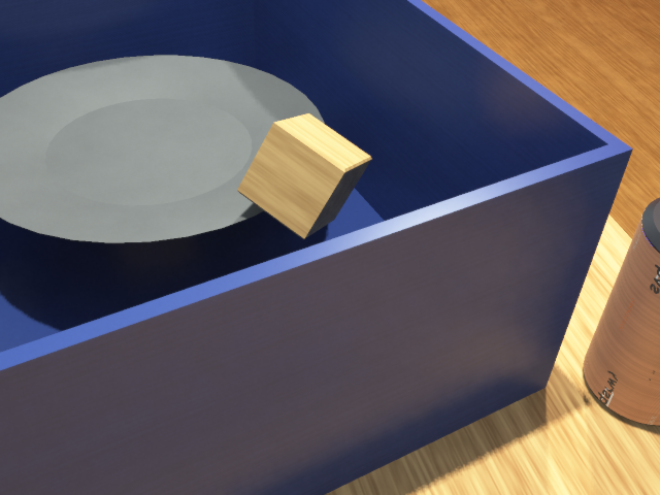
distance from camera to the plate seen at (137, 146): 50cm
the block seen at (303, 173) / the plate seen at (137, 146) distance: 16cm
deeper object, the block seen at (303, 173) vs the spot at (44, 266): The spot at (44, 266)
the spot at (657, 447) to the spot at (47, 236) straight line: 41cm
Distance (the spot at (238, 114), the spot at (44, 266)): 17cm
